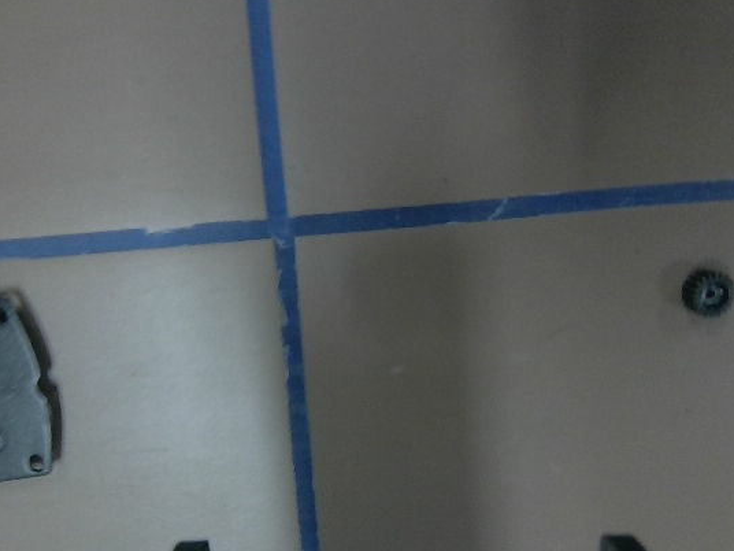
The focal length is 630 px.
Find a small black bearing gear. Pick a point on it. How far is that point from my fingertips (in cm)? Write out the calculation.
Where the fingertips would meet: pixel (400, 550), depth ~ 16.0 cm
Small black bearing gear: pixel (708, 289), depth ~ 30.6 cm
Ahead = object depth - fingertip depth = 30.6 - 16.0 = 14.6 cm
Right of the fingertips ~ 16.0 cm
Down from the fingertips ~ -7.3 cm
Total distance = sqrt(ahead**2 + right**2 + down**2) = sqrt(14.6**2 + 16.0**2 + (-7.3)**2) = 22.9 cm
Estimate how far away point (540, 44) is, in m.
0.28
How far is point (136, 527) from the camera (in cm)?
33.2
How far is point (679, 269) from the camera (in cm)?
30.8
